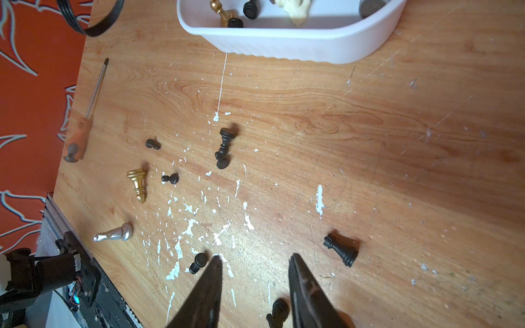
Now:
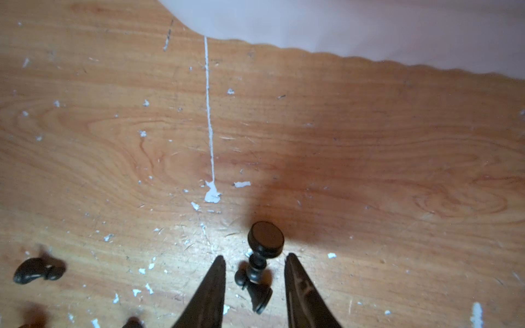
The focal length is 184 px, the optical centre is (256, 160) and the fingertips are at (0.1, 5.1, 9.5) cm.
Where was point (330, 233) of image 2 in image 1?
[257, 138]
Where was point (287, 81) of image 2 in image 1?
[251, 69]
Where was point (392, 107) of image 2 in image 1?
[290, 80]
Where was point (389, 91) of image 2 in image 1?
[289, 73]
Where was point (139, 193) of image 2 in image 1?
[192, 116]
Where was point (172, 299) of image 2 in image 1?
[191, 165]
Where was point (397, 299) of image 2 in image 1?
[281, 177]
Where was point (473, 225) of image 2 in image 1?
[321, 140]
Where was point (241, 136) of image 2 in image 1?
[231, 92]
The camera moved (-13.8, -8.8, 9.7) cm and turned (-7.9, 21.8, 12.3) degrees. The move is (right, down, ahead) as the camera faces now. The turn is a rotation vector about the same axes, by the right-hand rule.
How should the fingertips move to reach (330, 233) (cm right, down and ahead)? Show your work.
Match in image 1: (257, 138)
Lens distortion: small
Without the rotation = (257, 138) rotated by (7.9, -21.8, -12.3) degrees = (175, 117)
Parallax in x = 175 - 330 = -155 px
Pixels from centre = 175 - 256 = -81 px
Depth = (focal length * move right - pixels from centre * move ahead) / parallax = (184 * (-13.8) - (-81) * 9.7) / (-155) = (-2539.2 - (-785.7)) / (-155) = -1753.5 / (-155) = 11.3 cm
Right of the camera ≈ 4.6 cm
Down from the camera ≈ 4.2 cm
Offset = (right, down, depth) - fingertips = (4.6, 4.2, 11.3) - (0.1, 5.1, 9.5) = (4.5, -0.9, 1.8) cm
Between the fingers? no
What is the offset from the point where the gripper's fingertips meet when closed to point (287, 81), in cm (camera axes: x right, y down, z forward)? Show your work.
Match in image 1: (251, 69)
Lens distortion: small
Without the rotation = (251, 69) rotated by (7.9, -21.8, -12.3) degrees = (145, 34)
Parallax in x = 145 - 287 = -142 px
Pixels from centre = 145 - 256 = -111 px
Depth = (focal length * move right - pixels from centre * move ahead) / parallax = (184 * (-13.8) - (-111) * 9.7) / (-142) = (-2539.2 - (-1076.7)) / (-142) = -1462.5 / (-142) = 10.3 cm
Right of the camera ≈ 1.7 cm
Down from the camera ≈ -4.1 cm
Offset = (right, down, depth) - fingertips = (1.7, -4.1, 10.3) - (0.1, 5.1, 9.5) = (1.6, -9.2, 0.8) cm
Between the fingers? no
